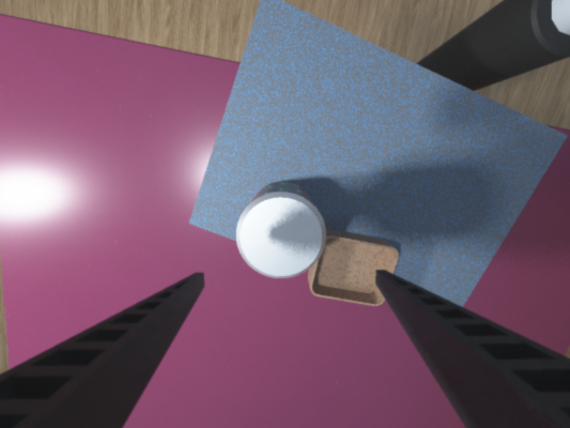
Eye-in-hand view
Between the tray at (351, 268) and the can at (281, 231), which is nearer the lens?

the can

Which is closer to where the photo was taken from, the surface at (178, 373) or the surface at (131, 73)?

the surface at (131, 73)

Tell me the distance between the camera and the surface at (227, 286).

33.8cm

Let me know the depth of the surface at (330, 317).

34.7cm

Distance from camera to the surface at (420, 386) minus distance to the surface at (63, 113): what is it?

7.6cm

